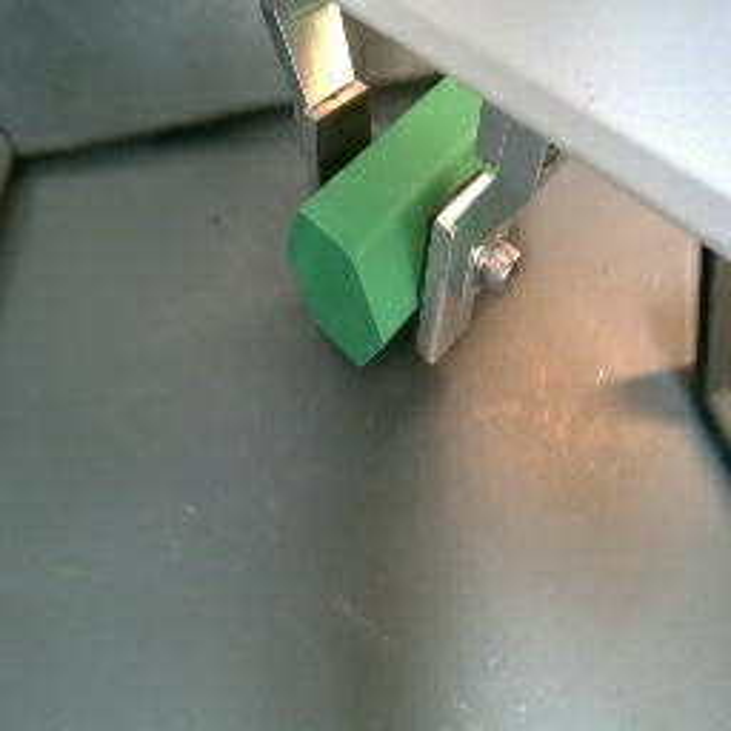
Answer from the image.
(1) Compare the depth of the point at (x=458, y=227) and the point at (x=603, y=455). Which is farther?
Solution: the point at (x=603, y=455)
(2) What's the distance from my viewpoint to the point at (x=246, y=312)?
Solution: 16.9 cm
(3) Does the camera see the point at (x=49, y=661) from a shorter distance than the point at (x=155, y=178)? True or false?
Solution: true
